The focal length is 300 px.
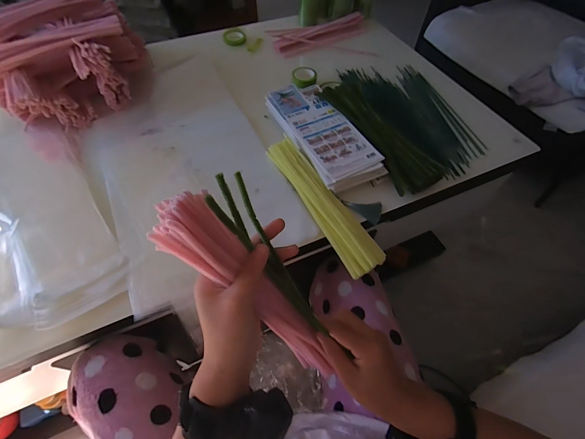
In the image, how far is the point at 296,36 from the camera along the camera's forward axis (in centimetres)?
86.8

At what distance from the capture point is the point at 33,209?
1.696 feet

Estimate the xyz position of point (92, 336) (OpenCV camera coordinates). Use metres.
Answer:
(-0.305, 0.179, 0.460)

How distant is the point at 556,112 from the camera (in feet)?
3.452

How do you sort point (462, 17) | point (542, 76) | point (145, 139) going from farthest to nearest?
point (462, 17) > point (542, 76) > point (145, 139)

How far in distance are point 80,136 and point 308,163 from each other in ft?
1.719

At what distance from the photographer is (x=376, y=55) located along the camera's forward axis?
2.789 ft

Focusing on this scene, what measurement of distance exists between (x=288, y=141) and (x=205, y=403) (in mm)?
458

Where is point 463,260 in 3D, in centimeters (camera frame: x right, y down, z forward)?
(62.3, 15.0, 109.7)

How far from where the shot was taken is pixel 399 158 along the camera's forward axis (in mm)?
553

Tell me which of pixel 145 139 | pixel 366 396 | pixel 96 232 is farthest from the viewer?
pixel 145 139

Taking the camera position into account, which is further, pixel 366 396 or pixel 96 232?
pixel 96 232

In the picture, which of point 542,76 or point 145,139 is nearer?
point 145,139

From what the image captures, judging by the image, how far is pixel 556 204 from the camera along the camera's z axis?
114.4cm

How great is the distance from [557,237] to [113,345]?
1360mm

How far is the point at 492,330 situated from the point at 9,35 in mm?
1505

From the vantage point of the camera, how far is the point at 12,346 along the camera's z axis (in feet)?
1.363

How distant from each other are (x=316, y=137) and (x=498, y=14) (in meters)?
1.381

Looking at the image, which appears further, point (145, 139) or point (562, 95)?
point (562, 95)

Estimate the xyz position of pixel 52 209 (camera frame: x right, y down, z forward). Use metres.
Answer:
(-0.413, -0.017, 0.519)

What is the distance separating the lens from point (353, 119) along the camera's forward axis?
0.619 metres

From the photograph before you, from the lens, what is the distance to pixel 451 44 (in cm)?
136.1

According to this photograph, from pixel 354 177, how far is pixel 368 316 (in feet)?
0.795
